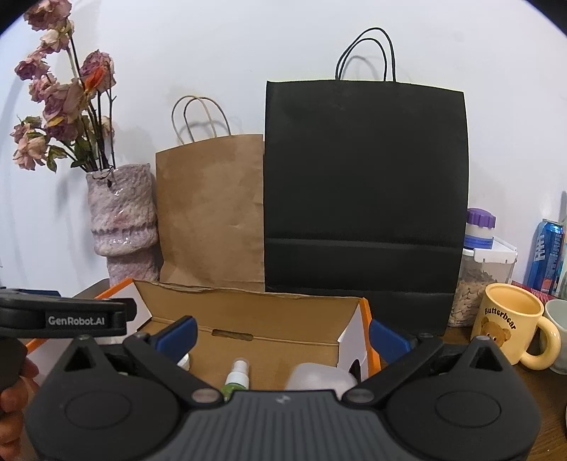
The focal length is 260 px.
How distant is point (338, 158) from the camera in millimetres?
287

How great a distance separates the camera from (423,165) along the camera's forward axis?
264 mm

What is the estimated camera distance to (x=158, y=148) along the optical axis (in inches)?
17.15

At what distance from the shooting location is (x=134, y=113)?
1.380ft

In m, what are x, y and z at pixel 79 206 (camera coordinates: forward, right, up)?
(0.525, -0.536, 0.131)

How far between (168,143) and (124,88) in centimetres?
20.0

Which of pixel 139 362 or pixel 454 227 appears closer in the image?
pixel 139 362

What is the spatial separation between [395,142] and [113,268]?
1.590 feet

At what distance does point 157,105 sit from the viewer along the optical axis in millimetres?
409

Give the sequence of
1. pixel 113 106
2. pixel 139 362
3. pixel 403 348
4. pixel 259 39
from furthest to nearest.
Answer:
pixel 113 106 → pixel 259 39 → pixel 403 348 → pixel 139 362

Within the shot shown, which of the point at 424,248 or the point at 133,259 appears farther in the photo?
the point at 133,259

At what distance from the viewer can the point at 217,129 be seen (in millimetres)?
408

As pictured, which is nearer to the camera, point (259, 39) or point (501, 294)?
point (501, 294)

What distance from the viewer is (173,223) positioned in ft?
1.35

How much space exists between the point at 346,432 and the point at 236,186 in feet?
1.18

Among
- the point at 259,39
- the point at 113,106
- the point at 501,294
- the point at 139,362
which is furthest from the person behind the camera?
the point at 113,106

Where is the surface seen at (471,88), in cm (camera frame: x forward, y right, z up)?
(29.7, 32.2, 28.9)

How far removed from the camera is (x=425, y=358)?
0.07m

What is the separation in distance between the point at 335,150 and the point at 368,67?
20.2cm

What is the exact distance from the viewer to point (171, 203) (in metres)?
0.41

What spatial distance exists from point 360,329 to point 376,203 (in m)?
0.14

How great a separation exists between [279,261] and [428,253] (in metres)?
0.19

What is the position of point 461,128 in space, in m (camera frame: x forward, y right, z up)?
(0.236, 0.212, 0.154)
